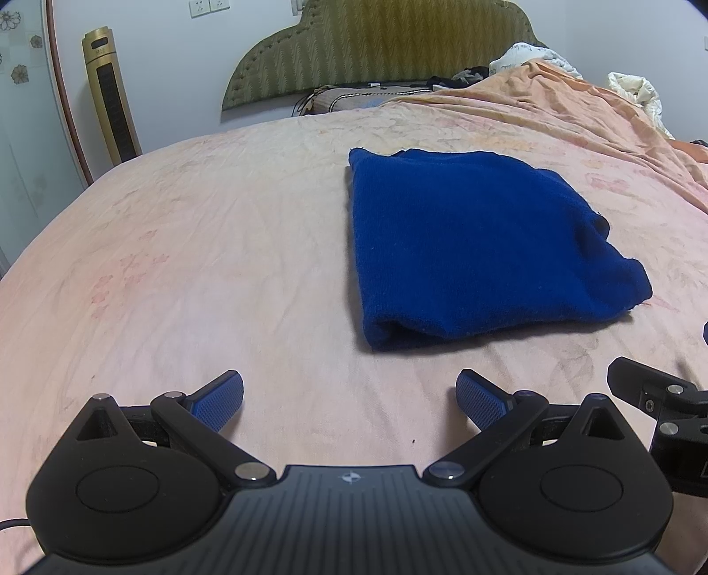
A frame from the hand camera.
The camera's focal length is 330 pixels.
For this image, determine the depth of point <603, 181>. Answer in inches. Roughly is fine.
13 inches
What is the distance between point <351, 415> and point <603, 181>, measured point to point in inches? Roughly is fine.
18 inches
Please tell me the depth of point <270, 330> as seen from the camera. Answer in inches. Roughly is fine.
8 inches
